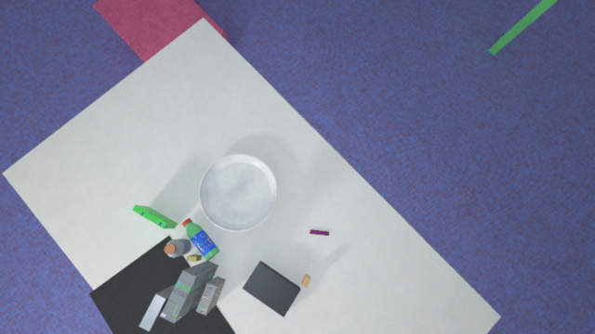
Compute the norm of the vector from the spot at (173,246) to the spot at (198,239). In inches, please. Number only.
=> 3.3
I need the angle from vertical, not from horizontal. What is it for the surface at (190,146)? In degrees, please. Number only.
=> 90
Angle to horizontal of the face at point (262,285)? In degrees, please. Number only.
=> 0
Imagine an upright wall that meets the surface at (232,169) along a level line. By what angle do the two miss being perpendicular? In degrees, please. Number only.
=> 0
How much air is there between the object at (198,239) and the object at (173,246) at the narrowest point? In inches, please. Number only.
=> 0.4
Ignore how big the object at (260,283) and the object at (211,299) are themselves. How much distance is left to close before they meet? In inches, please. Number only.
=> 2.4
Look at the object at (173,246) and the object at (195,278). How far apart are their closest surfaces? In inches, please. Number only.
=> 2.6
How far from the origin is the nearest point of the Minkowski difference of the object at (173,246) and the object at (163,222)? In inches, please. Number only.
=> 1.6
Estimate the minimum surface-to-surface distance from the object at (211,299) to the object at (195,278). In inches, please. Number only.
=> 0.4
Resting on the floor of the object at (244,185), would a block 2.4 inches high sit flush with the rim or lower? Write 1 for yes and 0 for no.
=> 0
